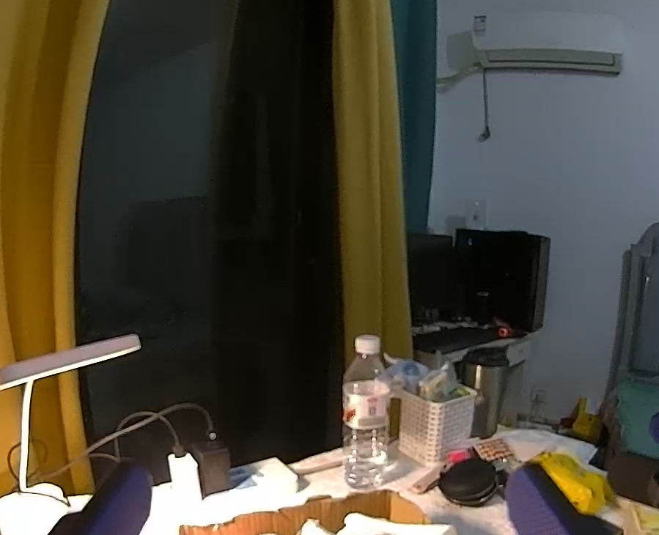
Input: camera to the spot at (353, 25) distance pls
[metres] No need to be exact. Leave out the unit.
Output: 1.2
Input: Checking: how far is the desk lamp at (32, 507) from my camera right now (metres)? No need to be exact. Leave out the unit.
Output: 0.4
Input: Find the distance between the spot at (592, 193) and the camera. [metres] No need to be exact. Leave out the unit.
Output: 2.0
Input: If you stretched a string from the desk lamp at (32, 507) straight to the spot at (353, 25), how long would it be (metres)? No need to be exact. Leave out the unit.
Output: 1.3
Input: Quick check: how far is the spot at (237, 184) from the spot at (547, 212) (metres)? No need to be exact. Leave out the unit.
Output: 1.7
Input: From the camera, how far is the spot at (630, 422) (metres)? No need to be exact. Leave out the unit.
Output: 1.4
